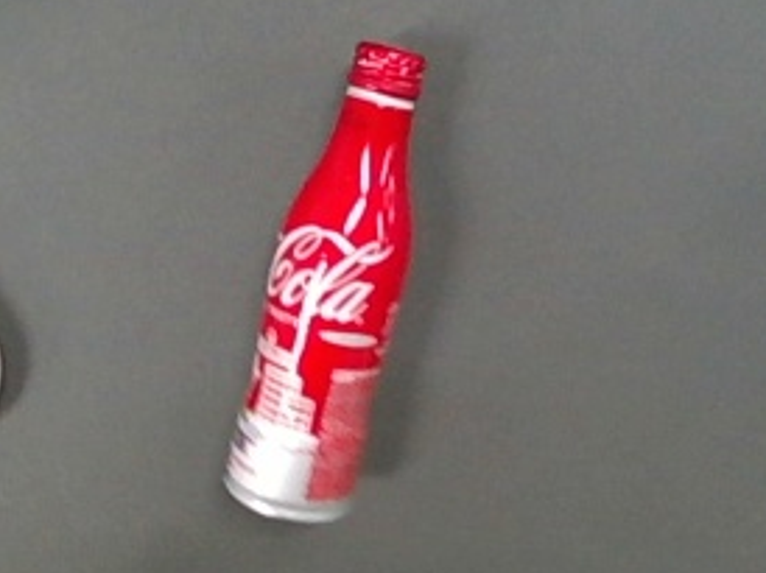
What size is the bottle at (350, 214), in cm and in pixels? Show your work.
Real size ≈ 18.7 cm
Endpoints: (279, 518), (390, 45)
Size in pixels = √((390 - 279)² + (518 - 45)²) = 486 px
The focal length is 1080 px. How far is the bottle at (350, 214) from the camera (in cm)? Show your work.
Distance from the camera = focal length × real size / size in pixels = 1080 × 18.7 / 486 = 41.6 cm
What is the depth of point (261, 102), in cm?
44.2
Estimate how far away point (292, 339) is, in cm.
40.4
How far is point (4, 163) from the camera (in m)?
0.447
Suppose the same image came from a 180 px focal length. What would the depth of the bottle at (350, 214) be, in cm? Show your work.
Distance from the camera = focal length × real size / size in pixels = 180 × 18.7 / 486 = 6.9 cm
